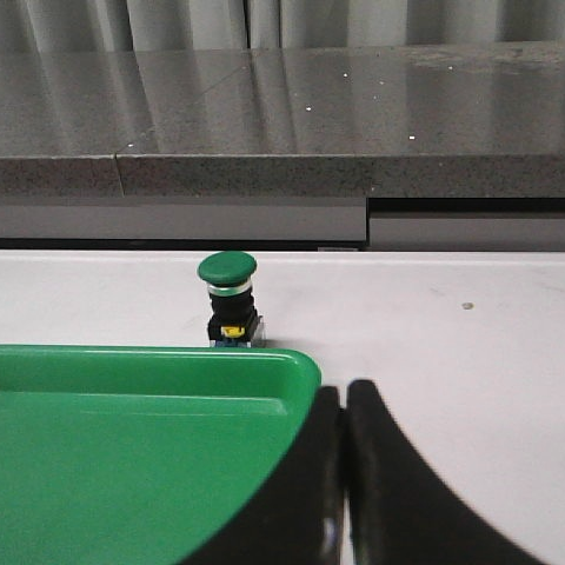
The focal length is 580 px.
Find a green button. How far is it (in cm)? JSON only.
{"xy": [227, 267], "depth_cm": 37.7}
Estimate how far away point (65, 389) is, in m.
0.388
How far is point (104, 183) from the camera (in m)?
0.532
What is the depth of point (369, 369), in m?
0.402
